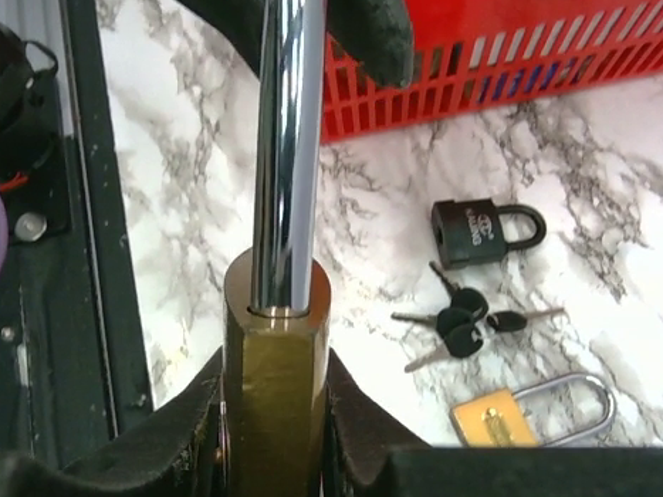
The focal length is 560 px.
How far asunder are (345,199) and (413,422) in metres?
0.200

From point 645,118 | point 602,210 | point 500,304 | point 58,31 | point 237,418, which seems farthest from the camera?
point 58,31

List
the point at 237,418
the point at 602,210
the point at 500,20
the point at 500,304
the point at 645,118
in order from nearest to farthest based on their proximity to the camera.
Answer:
the point at 237,418 < the point at 500,20 < the point at 500,304 < the point at 602,210 < the point at 645,118

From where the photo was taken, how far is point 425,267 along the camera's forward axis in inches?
18.42

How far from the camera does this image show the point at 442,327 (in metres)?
0.436

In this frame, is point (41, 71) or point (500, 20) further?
point (41, 71)

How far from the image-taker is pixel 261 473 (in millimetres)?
90

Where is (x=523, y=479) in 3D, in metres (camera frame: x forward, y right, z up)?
(0.033, 0.012, -0.014)

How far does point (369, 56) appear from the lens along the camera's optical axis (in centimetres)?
9.4

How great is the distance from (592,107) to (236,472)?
0.535 m

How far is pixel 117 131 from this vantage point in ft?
1.792

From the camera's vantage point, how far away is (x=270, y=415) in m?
0.089

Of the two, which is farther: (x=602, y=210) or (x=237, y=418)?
(x=602, y=210)

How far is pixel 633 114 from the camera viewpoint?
1.721 ft

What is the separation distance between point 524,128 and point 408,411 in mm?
280

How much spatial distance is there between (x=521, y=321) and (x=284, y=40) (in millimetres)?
388

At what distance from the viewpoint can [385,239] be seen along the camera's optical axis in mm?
481

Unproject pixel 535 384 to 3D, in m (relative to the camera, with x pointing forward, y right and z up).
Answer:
(0.423, 0.154, -0.103)

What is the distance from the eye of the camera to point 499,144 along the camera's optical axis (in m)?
0.517

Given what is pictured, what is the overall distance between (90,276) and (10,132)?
0.140 meters

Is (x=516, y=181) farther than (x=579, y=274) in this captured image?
Yes

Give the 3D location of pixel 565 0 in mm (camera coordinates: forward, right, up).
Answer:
(409, 164, 173)

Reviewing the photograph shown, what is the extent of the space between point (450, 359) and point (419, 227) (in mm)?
117
